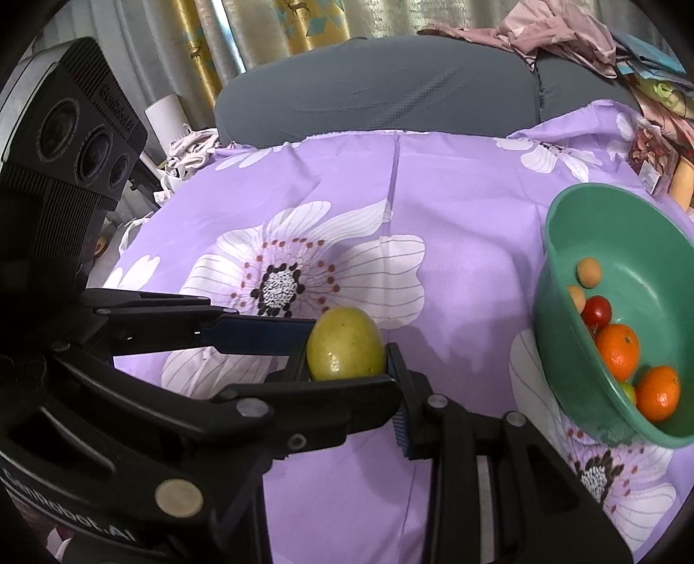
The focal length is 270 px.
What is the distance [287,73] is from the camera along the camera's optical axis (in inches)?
17.82

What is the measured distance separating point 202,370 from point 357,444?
0.14 metres

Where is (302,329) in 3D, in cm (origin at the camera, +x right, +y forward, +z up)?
(-2.2, 12.4, -2.2)

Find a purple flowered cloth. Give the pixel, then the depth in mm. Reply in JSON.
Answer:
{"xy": [456, 208], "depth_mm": 252}

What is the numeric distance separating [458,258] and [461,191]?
0.434ft

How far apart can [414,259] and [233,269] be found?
16.7cm

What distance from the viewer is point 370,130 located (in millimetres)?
479

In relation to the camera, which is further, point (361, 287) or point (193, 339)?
point (361, 287)

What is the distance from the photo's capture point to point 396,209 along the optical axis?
248mm

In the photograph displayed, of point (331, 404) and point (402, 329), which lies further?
point (402, 329)

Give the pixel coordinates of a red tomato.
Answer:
(597, 309)

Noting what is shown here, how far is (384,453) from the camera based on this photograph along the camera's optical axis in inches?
5.20

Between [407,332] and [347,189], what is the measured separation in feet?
0.66

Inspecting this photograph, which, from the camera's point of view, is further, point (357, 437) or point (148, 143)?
point (148, 143)

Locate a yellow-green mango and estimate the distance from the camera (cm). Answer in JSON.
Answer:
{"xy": [346, 345], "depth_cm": 9.9}

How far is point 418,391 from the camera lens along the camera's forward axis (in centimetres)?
8.1

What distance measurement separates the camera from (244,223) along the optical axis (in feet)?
1.02

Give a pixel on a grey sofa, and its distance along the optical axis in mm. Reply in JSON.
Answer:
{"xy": [382, 87], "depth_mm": 414}

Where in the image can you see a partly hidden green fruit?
[629, 391]

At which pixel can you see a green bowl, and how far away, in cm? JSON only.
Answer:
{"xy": [564, 347], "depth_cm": 10.0}

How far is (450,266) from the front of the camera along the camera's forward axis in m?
0.18

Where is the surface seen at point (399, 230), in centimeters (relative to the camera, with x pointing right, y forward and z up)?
(4.2, 21.3, 4.4)

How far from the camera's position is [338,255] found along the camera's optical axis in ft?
0.70
